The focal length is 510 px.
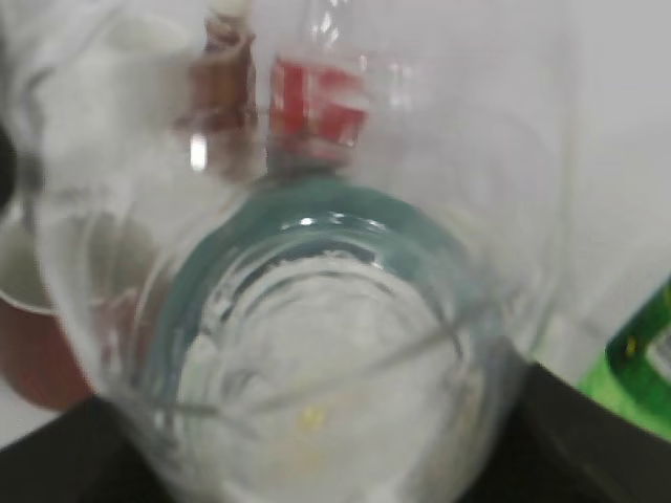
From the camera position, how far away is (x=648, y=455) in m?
0.063

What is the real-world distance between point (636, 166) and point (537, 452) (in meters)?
0.365

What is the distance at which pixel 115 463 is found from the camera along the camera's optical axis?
0.062 metres

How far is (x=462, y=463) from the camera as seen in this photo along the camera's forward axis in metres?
0.097

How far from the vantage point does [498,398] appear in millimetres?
78

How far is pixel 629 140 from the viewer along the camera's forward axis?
1.173 feet

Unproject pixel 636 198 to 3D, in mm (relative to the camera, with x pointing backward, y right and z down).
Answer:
(-382, 220, -25)

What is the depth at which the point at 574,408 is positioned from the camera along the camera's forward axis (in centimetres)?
7.6

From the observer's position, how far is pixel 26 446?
0.220 ft

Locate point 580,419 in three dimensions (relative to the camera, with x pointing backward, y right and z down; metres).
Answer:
(-0.073, 0.034, 0.026)

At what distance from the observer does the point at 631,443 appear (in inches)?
2.60

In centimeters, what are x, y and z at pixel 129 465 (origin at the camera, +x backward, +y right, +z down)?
(-6.3, -2.5, 2.8)

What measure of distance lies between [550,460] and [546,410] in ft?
0.045

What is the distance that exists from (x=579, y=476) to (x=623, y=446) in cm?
1.1

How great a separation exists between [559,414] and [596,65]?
0.325 meters

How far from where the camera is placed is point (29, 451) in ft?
0.216
